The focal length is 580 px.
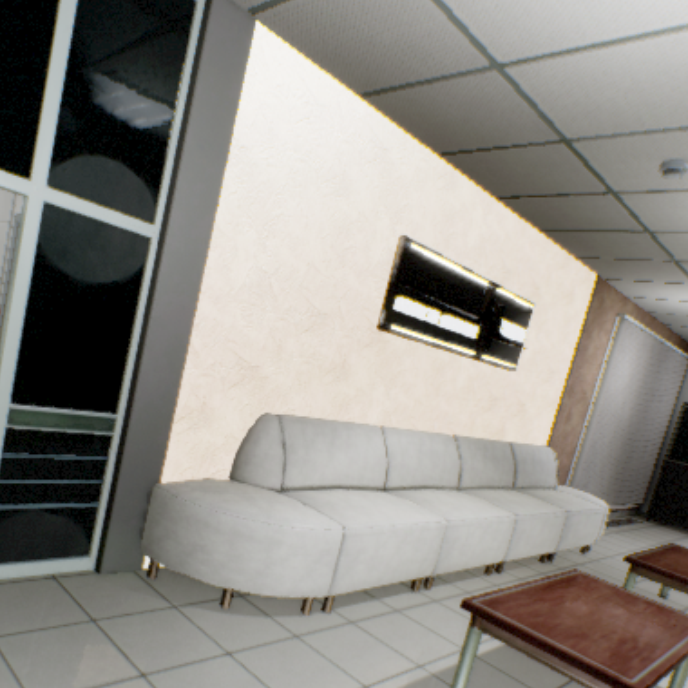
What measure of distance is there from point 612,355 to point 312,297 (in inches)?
233

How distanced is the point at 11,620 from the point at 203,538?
41.7 inches

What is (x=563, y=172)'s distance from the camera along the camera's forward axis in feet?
16.0

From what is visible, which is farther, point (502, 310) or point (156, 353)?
point (502, 310)

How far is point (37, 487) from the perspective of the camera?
9.46 ft

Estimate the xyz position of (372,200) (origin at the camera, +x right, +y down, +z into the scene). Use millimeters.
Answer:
(166, -1016, 4516)

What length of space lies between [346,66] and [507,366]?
3.72 meters

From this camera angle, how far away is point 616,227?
19.4 ft

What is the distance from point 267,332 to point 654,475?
1036cm

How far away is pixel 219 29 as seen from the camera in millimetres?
3314

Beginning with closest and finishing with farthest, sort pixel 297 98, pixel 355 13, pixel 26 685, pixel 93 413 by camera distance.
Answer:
pixel 26 685
pixel 93 413
pixel 355 13
pixel 297 98

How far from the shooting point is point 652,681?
8.17ft

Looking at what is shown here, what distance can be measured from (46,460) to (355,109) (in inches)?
120

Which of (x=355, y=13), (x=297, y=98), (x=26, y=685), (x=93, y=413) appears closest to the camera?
(x=26, y=685)

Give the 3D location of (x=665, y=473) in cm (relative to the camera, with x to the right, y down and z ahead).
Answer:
(562, 241, 1111)

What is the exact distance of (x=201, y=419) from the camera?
11.8 ft

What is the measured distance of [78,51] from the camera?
284 cm

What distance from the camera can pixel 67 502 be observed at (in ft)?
9.93

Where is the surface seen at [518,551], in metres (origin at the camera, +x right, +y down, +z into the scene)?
(1.58, 1.93, 5.41)

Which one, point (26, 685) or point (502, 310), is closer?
point (26, 685)

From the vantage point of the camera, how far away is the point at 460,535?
4497 millimetres

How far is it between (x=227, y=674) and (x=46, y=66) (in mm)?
2978

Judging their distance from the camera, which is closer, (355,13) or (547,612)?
(547,612)
